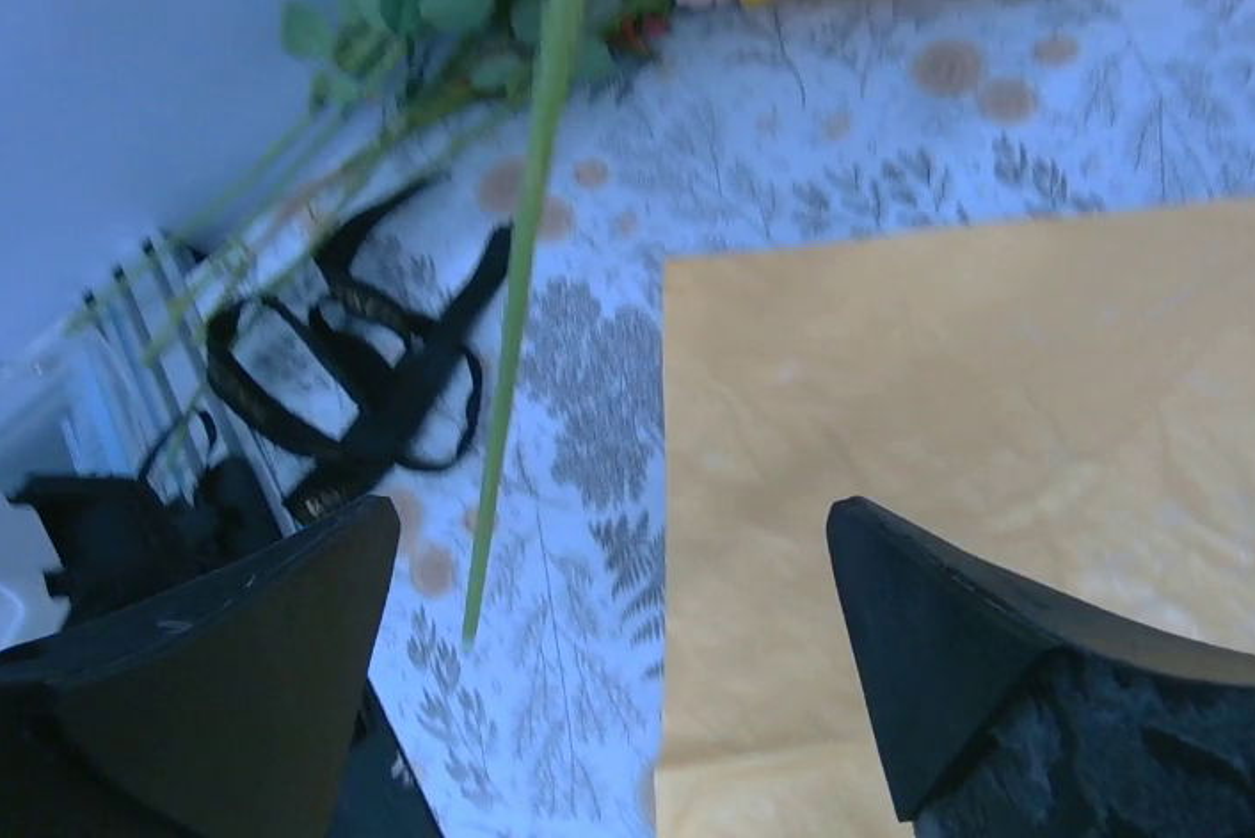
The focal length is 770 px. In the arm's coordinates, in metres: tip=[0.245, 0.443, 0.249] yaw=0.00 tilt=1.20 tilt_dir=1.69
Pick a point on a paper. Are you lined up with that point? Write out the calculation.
Paper: pixel (1071, 385)
Spot straight below the gripper: (760, 605)
Gap right in the picture ~ 0.151 m
Gap up in the picture ~ 0.097 m
Picture right, in the arm's axes = (cos(yaw), sin(yaw)) = (cos(0.00), sin(0.00)) = (1.000, 0.000)
Picture up, in the arm's axes = (-sin(yaw), cos(yaw)) = (0.000, 1.000)
Move = gap right * picture right + gap up * picture up = 0.151 * (1.000, 0.000) + 0.097 * (0.000, 1.000) = (0.151, 0.097) m
New position = tip + move = (0.245, 0.443) + (0.151, 0.097) = (0.396, 0.540) m
Distance to move = sqrt(0.151**2 + 0.097**2) = 0.179 m
Lined up (within 0.02 m)? 0.179 >= 0.02, so no
